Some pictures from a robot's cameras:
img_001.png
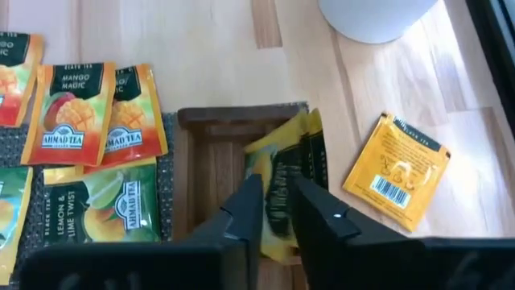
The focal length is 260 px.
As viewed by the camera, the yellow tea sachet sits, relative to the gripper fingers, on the right.
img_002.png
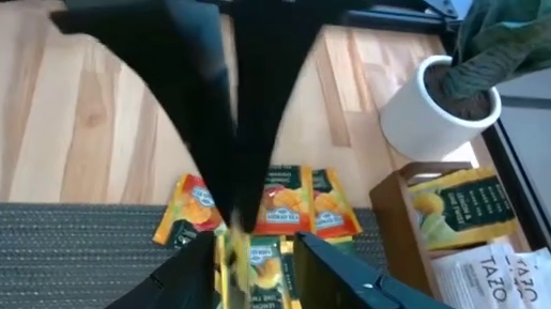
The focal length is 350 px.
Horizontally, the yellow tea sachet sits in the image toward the right.
